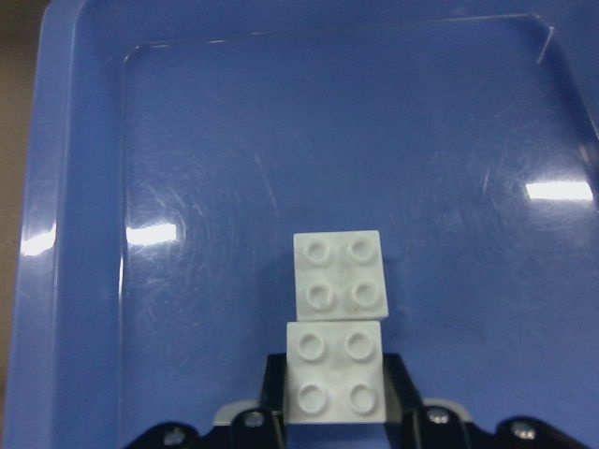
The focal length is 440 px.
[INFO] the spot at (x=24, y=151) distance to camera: 194 millimetres
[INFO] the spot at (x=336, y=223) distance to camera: 185 millimetres
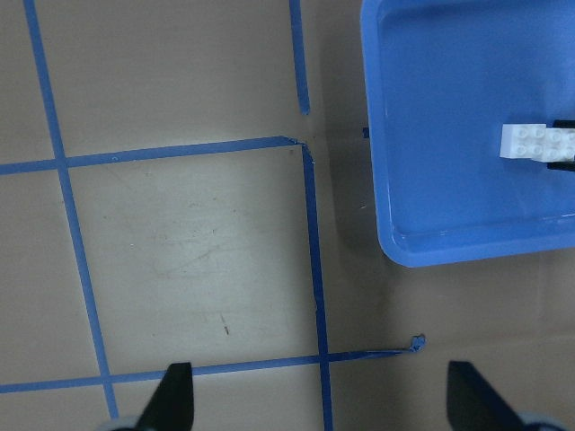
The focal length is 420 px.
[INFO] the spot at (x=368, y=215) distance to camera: 425 millimetres
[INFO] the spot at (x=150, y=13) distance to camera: 380 millimetres
